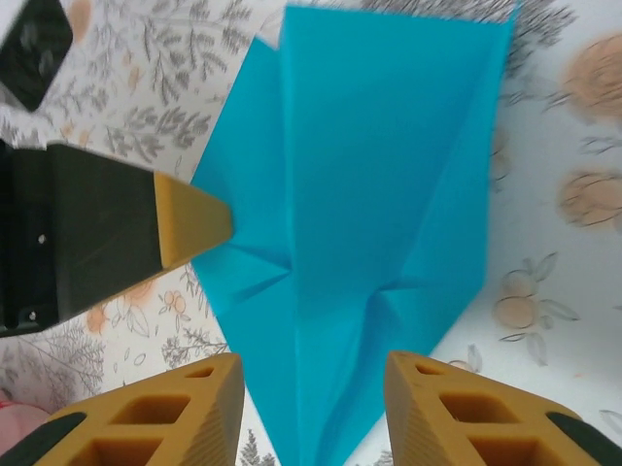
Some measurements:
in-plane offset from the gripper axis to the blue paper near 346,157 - Right 0.012 metres and up 0.036 metres
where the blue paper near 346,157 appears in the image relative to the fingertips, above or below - Above
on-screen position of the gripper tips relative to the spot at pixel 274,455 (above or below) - Above
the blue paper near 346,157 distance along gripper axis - 0.064 metres
